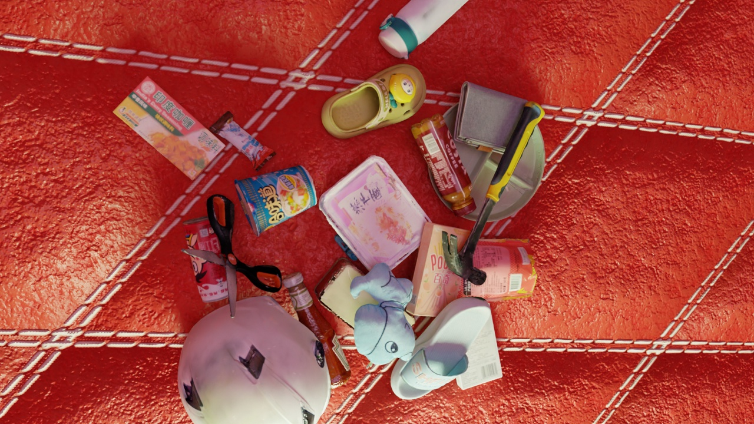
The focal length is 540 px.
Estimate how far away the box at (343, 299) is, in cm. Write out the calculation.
Edge pixels: (332, 266), (377, 303)
Physical span ≈ 9.9 cm
Span in the image = √((377 − 332)² + (303 − 266)²) = 58 px
Distance from the camera = focal length × physical span / span in the image = 540 × 9.9 / 58 = 92.2 cm
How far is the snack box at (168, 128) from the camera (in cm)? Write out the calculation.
Edge pixels: (130, 93), (209, 163)
Physical span ≈ 16.6 cm
Span in the image = √((209 − 130)² + (163 − 93)²) = 106 px
Distance from the camera = focal length × physical span / span in the image = 540 × 16.6 / 106 = 84.6 cm
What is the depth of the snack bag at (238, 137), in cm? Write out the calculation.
Edge pixels: (218, 119), (266, 162)
Physical span ≈ 10.4 cm
Span in the image = √((266 − 218)² + (162 − 119)²) = 64 px
Distance from the camera = focal length × physical span / span in the image = 540 × 10.4 / 64 = 87.8 cm
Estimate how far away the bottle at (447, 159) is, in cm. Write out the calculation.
Edge pixels: (425, 118), (466, 214)
Physical span ≈ 17.7 cm
Span in the image = √((466 − 425)² + (214 − 118)²) = 104 px
Distance from the camera = focal length × physical span / span in the image = 540 × 17.7 / 104 = 91.9 cm
